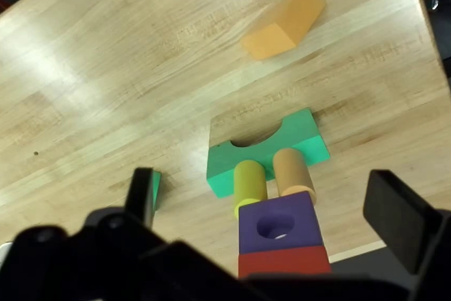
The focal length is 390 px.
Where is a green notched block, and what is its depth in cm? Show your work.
Location: (298, 136)
Opposite edges: (207, 177), (319, 132)
Size in the image = sqrt((319 - 207)^2 + (177 - 132)^2) = 121 px
Physical size ≈ 14.9 cm
Distance from the camera = focal length * physical size / size in the image = 390 * 14.9 / 121 = 48.0 cm
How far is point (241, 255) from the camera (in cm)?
36.3
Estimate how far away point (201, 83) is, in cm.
51.8
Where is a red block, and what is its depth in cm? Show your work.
Location: (303, 260)
Opposite edges: (238, 267), (327, 258)
Size in the image = sqrt((327 - 238)^2 + (267 - 258)^2) = 89 px
Physical size ≈ 7.5 cm
Distance from the camera = focal length * physical size / size in the image = 390 * 7.5 / 89 = 32.9 cm
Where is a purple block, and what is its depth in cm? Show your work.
Location: (272, 218)
Opposite edges: (239, 226), (316, 218)
Size in the image = sqrt((316 - 239)^2 + (226 - 218)^2) = 77 px
Physical size ≈ 7.6 cm
Distance from the camera = focal length * physical size / size in the image = 390 * 7.6 / 77 = 38.5 cm
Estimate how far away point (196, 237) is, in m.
0.660
